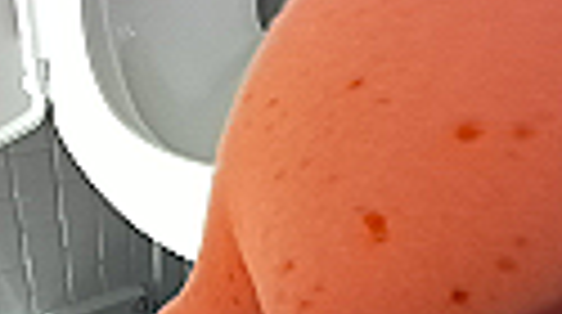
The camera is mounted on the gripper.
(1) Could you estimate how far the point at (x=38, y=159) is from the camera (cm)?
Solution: ~72.4 cm.
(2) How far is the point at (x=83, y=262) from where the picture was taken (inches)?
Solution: ~34.2 in.
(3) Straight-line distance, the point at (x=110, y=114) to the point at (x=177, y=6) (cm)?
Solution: ~16.1 cm.
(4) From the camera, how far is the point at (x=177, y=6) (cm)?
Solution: ~43.8 cm.
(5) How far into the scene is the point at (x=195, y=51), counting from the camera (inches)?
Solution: ~17.7 in.
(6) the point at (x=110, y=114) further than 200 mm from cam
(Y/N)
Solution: Y.
